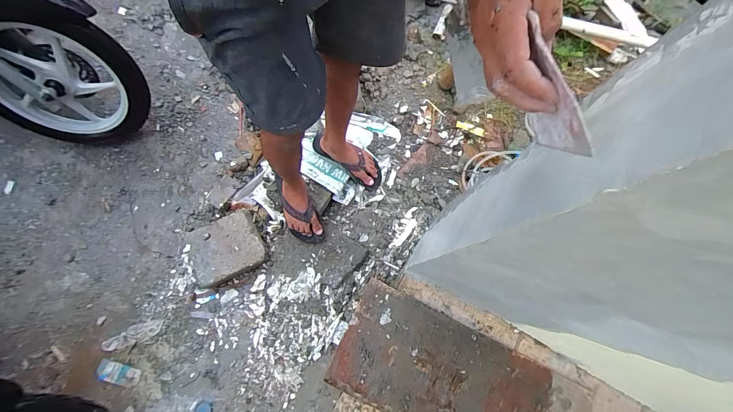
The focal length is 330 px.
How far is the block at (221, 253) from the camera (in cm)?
113.5
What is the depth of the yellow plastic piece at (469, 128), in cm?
133.4
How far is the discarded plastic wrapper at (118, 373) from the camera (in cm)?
106.6
